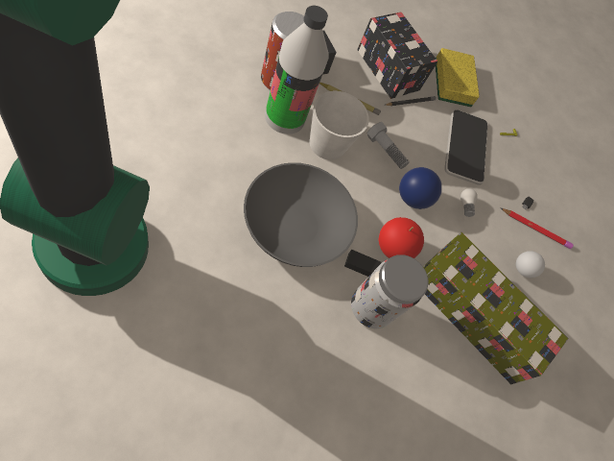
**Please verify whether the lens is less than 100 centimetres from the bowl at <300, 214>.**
Yep

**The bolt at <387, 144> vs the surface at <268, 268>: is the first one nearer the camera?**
Nope

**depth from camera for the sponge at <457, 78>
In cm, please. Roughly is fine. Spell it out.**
Ninety-four centimetres

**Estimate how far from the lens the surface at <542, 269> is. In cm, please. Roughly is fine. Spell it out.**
Seventy-eight centimetres

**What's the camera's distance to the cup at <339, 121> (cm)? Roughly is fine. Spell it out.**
Eighty-three centimetres

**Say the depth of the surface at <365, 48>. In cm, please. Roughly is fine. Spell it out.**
Ninety-three centimetres

